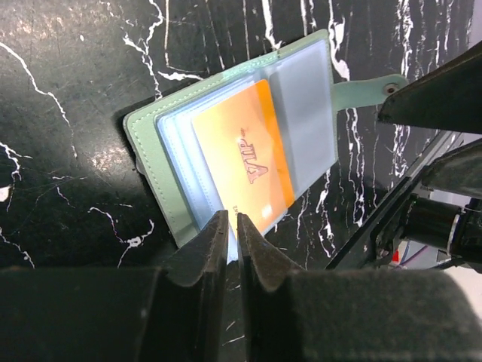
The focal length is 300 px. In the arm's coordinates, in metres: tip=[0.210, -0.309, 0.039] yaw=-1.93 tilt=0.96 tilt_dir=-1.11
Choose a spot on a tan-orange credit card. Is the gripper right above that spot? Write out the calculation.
Tan-orange credit card: pixel (238, 135)
Spot straight below the gripper: (201, 208)
Gap right in the picture ≈ 0.015 m
Gap up in the picture ≈ 0.041 m
Picture right, in the arm's axes = (cos(yaw), sin(yaw)) = (cos(-1.93), sin(-1.93)) = (-0.352, -0.936)
Picture up, in the arm's axes = (-sin(yaw), cos(yaw)) = (0.936, -0.352)
Move = gap right × picture right + gap up × picture up = 0.015 × (-0.352, -0.936) + 0.041 × (0.936, -0.352) = (0.033, -0.028) m
Goal = tip + move = (0.210, -0.309) + (0.033, -0.028) = (0.243, -0.337) m
Length of the move = √(0.033² + (-0.028)²) = 0.043 m
Lined up (within 0.02 m)? 0.043 ≥ 0.02, so no
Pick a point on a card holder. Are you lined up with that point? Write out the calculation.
Card holder: pixel (173, 158)
Spot straight below the gripper: (201, 208)
Gap right in the picture ≈ -0.022 m
Gap up in the picture ≈ 0.031 m
Picture right, in the arm's axes = (cos(yaw), sin(yaw)) = (cos(-1.93), sin(-1.93)) = (-0.352, -0.936)
Picture up, in the arm's axes = (-sin(yaw), cos(yaw)) = (0.936, -0.352)
Move = gap right × picture right + gap up × picture up = -0.022 × (-0.352, -0.936) + 0.031 × (0.936, -0.352) = (0.037, 0.010) m
Goal = tip + move = (0.210, -0.309) + (0.037, 0.010) = (0.247, -0.299) m
Length of the move = √(0.037² + 0.010²) = 0.038 m
Lined up (within 0.02 m)? 0.038 ≥ 0.02, so no
